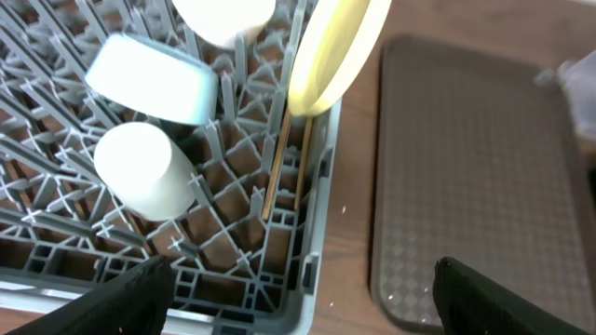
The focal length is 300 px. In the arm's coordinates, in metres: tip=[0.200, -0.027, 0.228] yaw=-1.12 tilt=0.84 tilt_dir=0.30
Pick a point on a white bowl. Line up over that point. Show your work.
White bowl: pixel (220, 19)
Where the gripper would land: (261, 281)
Offset right in the picture ≈ -0.059 m
Offset up in the picture ≈ 0.242 m
Picture right, in the arm's axes = (cos(yaw), sin(yaw)) = (cos(-1.12), sin(-1.12)) = (0.436, -0.900)
Picture up, in the arm's axes = (-sin(yaw), cos(yaw)) = (0.900, 0.436)
Move = offset right · picture right + offset up · picture up = -0.059 · (0.436, -0.900) + 0.242 · (0.900, 0.436) = (0.192, 0.159) m
New position = tip + move = (0.200, -0.027) + (0.192, 0.159) = (0.392, 0.132) m
Length of the move = √(0.192² + 0.159²) = 0.249 m
Already lined up (within 0.02 m)? 0.249 ≥ 0.02, so no
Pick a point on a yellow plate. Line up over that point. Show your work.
Yellow plate: pixel (346, 22)
Where the gripper would land: (261, 281)
Offset right in the picture ≈ 0.070 m
Offset up in the picture ≈ 0.257 m
Picture right, in the arm's axes = (cos(yaw), sin(yaw)) = (cos(-1.12), sin(-1.12)) = (0.436, -0.900)
Picture up, in the arm's axes = (-sin(yaw), cos(yaw)) = (0.900, 0.436)
Move = offset right · picture right + offset up · picture up = 0.070 · (0.436, -0.900) + 0.257 · (0.900, 0.436) = (0.262, 0.049) m
New position = tip + move = (0.200, -0.027) + (0.262, 0.049) = (0.462, 0.022) m
Length of the move = √(0.262² + 0.049²) = 0.267 m
Already lined up (within 0.02 m)? 0.267 ≥ 0.02, so no
